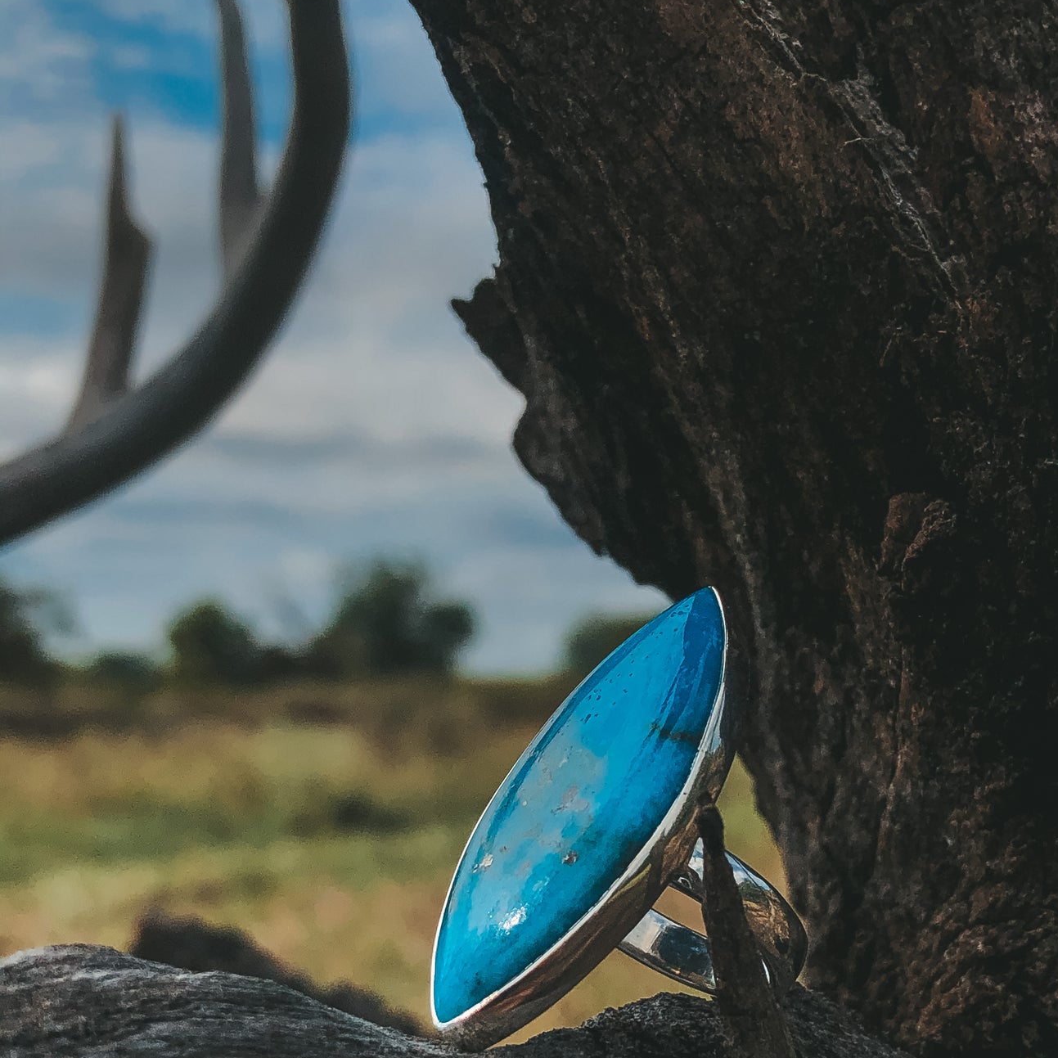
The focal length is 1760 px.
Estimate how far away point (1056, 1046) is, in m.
0.147
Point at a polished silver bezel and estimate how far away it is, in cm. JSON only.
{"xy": [621, 889], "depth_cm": 12.8}
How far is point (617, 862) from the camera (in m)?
0.129
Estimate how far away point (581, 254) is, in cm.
14.6
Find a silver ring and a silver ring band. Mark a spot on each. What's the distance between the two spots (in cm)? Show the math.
Silver ring: at (601, 836), depth: about 13.1 cm
Silver ring band: at (695, 946), depth: about 15.6 cm
Gap in the image plane: about 1.4 cm
Depth gap = 15.6 - 13.1 = 2.5 cm
Total distance = sqrt(gap in the image plane^2 + depth gap^2) = sqrt(1.4^2 + 2.5^2) = 2.9 cm
